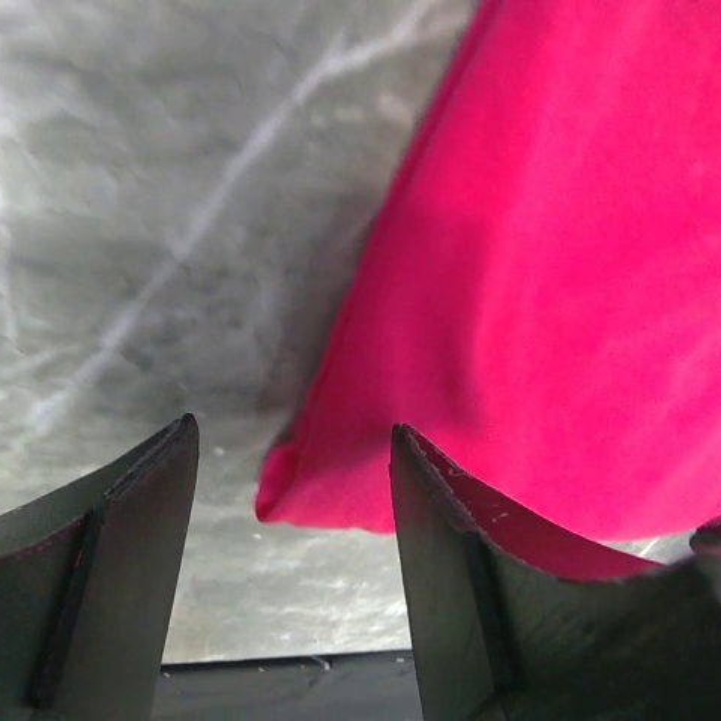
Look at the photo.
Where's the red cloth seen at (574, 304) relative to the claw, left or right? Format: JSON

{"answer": "right"}

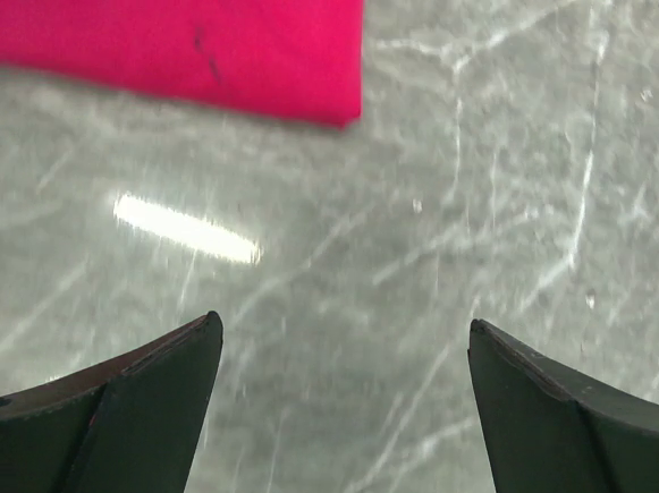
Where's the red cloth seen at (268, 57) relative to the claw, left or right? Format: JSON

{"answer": "left"}

